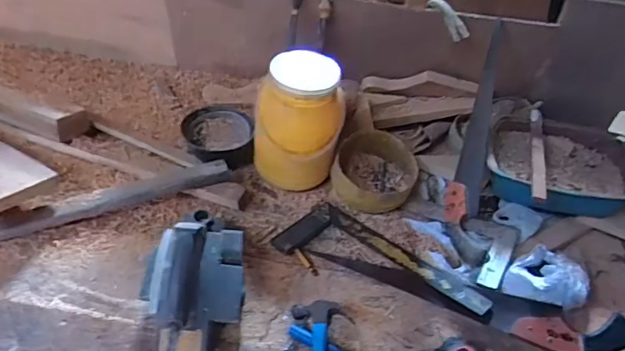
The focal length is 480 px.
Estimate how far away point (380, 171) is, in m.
0.91
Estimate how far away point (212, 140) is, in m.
0.94
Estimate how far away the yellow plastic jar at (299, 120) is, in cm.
88.2
